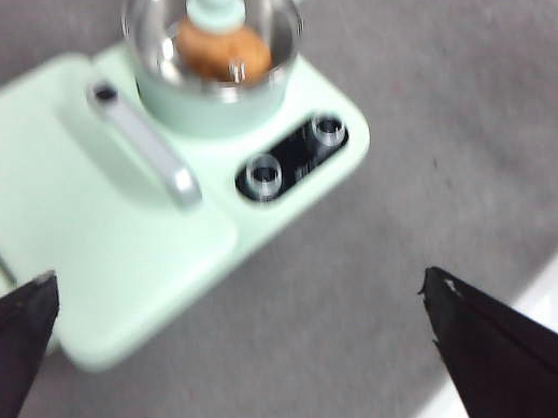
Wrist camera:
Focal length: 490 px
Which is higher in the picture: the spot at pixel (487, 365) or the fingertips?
The fingertips.

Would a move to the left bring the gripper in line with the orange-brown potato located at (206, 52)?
Yep.

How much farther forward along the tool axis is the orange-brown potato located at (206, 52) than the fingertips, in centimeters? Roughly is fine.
About 33 centimeters.

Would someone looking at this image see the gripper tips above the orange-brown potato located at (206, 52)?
Nope.

